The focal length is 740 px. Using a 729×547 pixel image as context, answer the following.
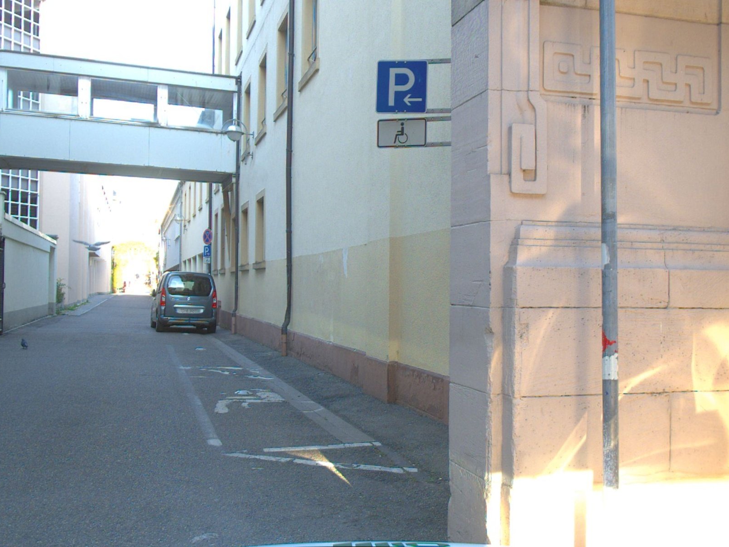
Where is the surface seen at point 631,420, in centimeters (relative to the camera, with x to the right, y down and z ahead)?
(103, 54, 285)

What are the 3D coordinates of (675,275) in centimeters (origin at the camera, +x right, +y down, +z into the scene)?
(135, 1, 321)

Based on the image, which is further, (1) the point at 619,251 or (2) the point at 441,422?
(2) the point at 441,422

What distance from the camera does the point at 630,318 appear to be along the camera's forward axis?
312 centimetres

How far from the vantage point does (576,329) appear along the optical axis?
3031mm

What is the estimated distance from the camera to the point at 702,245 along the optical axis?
3.28 meters

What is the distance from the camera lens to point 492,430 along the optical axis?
3.12 meters

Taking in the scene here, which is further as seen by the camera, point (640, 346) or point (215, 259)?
point (215, 259)

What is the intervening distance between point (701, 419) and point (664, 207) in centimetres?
89

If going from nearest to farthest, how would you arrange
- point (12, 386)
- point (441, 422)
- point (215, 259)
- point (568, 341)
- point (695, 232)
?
point (568, 341)
point (695, 232)
point (441, 422)
point (12, 386)
point (215, 259)

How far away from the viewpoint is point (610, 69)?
3.26 m

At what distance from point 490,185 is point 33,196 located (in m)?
37.3

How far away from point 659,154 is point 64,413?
613cm

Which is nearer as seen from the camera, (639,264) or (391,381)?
(639,264)

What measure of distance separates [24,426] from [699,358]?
5.71 m

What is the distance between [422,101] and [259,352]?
9.90 m

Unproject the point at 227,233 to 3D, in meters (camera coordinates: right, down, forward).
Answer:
(-4.40, -1.24, 23.56)

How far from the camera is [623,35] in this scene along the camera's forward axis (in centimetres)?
326

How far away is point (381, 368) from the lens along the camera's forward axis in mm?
8324

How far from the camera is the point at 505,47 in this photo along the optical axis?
10.1ft

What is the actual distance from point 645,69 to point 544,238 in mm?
909

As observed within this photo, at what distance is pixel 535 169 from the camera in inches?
122

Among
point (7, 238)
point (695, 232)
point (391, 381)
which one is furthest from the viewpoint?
point (7, 238)
